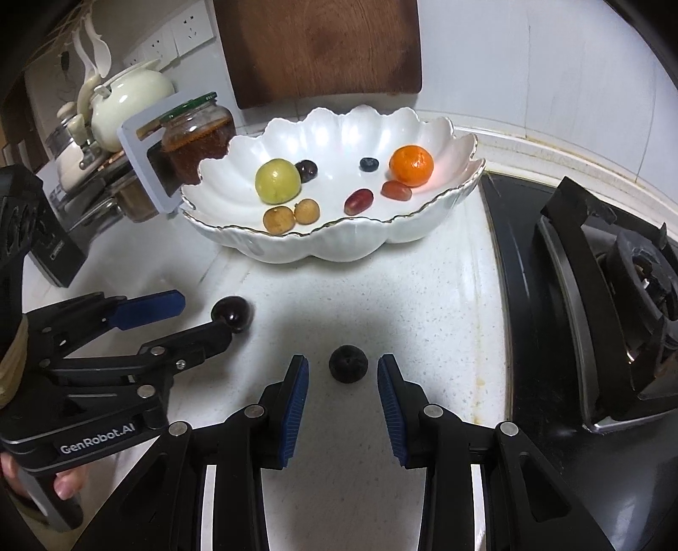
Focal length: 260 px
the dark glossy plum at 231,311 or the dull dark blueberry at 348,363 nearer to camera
The dull dark blueberry sits closer.
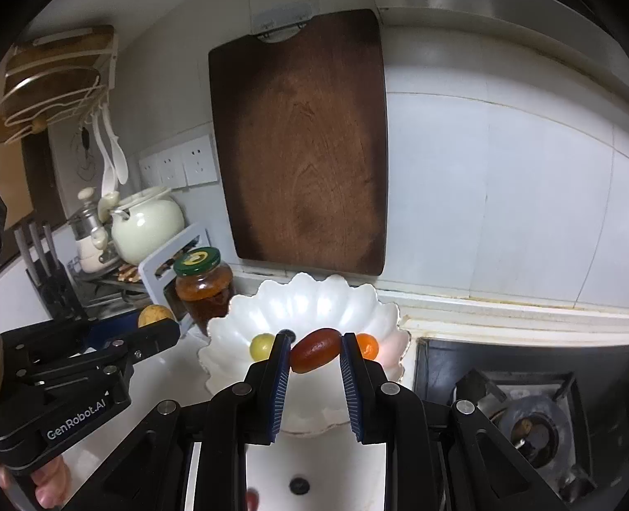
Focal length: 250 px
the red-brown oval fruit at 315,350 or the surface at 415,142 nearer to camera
The red-brown oval fruit at 315,350 sits closer.
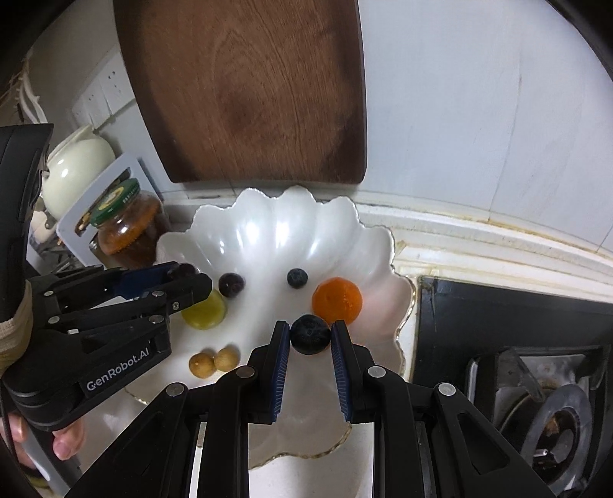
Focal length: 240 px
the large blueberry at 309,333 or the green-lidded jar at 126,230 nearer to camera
The large blueberry sits closer.
